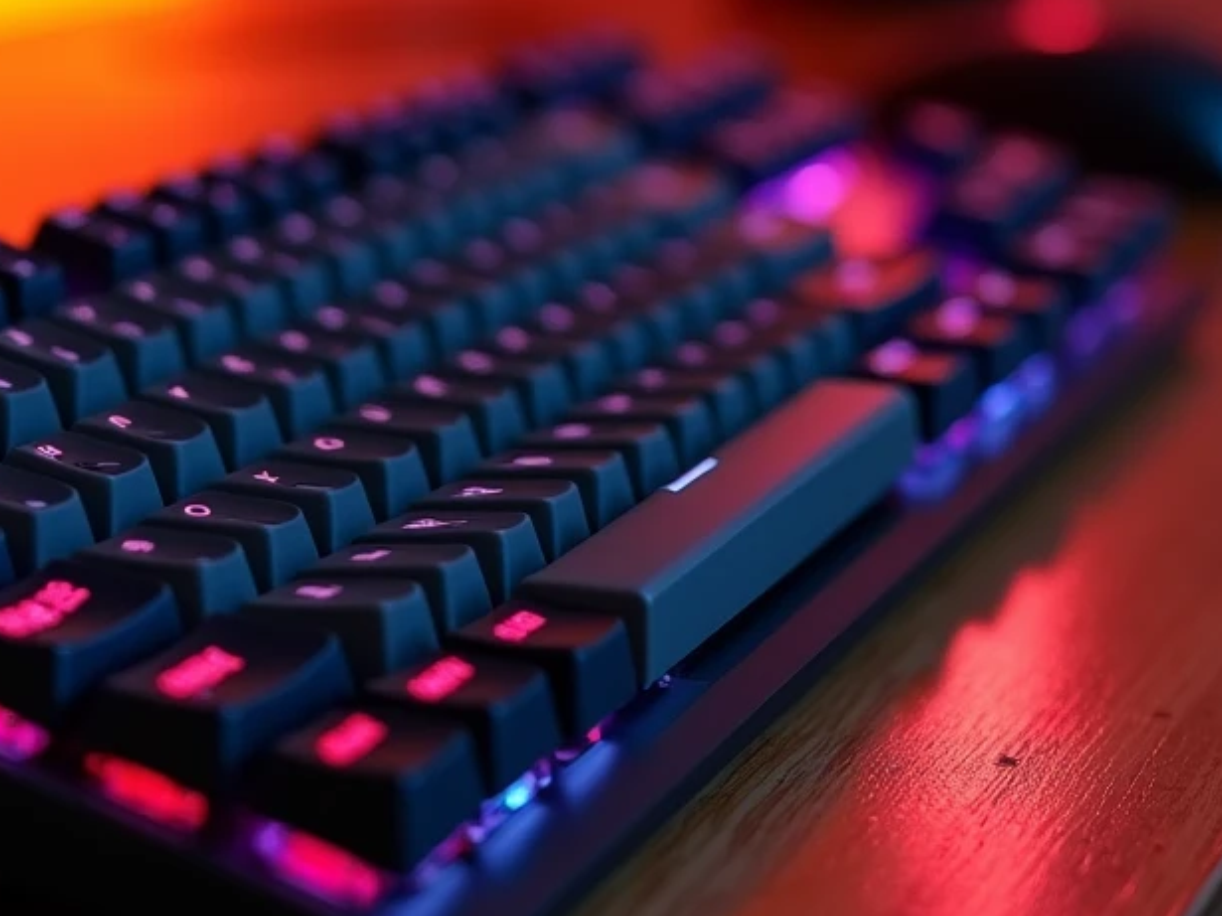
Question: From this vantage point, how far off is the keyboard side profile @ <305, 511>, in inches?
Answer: I'd say 21.9in.

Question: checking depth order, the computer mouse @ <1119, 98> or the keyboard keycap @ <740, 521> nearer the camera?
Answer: The closer one is the keyboard keycap.

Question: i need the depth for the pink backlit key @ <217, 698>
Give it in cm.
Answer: Close to 50.4cm.

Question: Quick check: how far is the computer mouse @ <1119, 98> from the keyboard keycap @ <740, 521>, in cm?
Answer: 32.2cm

